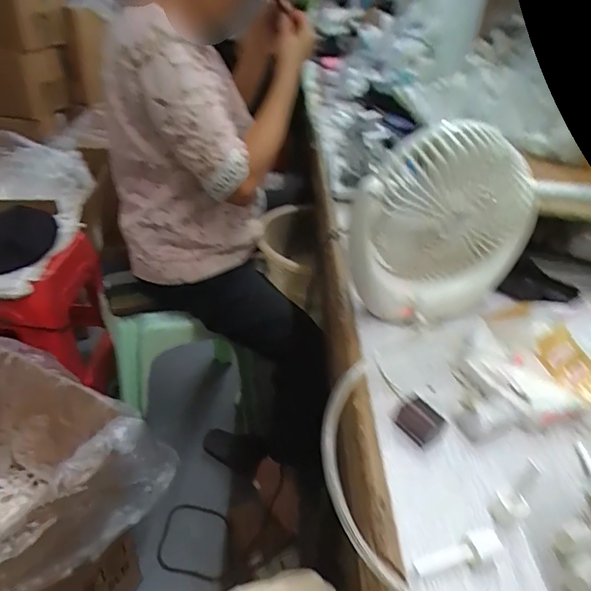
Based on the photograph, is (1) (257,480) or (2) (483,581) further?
(1) (257,480)

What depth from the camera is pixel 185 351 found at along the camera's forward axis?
4.096ft

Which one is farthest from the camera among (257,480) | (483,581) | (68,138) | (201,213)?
(68,138)

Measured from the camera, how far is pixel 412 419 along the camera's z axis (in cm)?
40.6

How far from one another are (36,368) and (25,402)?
0.06 m

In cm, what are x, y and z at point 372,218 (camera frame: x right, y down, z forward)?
(7.6, -7.6, 45.9)

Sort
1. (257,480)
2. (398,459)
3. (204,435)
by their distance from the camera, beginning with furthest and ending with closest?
(204,435) > (257,480) > (398,459)

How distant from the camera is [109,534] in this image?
0.67 m

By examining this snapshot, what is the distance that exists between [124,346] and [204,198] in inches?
15.55

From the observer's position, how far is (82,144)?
1.67 metres

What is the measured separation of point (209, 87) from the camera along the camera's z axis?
2.212 feet

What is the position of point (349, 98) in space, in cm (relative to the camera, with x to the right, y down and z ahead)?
(16.2, -58.7, 138.5)

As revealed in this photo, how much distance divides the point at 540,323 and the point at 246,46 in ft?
2.50

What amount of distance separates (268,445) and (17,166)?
1.08 metres

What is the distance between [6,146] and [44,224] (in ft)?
1.47

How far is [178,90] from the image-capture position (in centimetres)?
66.4

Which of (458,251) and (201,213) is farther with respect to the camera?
(201,213)

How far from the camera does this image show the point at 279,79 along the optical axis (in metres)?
0.75

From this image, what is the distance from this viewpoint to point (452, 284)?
545 mm

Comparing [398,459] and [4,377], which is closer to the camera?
[398,459]

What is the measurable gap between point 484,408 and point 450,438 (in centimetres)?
4.0

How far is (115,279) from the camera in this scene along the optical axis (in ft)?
3.38

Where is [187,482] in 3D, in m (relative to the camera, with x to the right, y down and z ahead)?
(-0.267, 0.464, 1.156)
